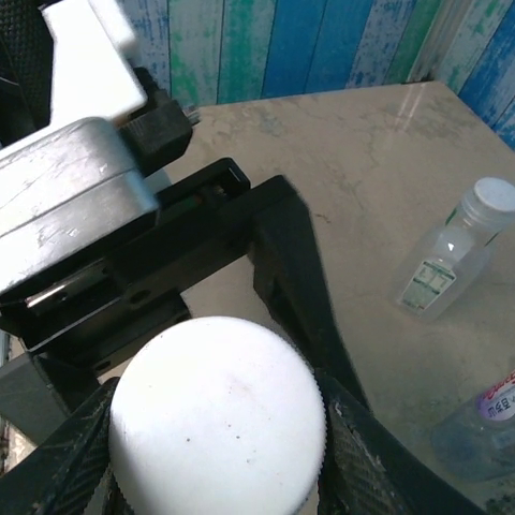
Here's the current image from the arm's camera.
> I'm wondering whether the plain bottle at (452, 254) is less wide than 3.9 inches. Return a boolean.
true
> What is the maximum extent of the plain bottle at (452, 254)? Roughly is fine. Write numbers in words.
six inches
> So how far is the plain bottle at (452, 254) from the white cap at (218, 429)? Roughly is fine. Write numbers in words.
fourteen inches
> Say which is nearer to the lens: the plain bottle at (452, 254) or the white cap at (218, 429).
the white cap
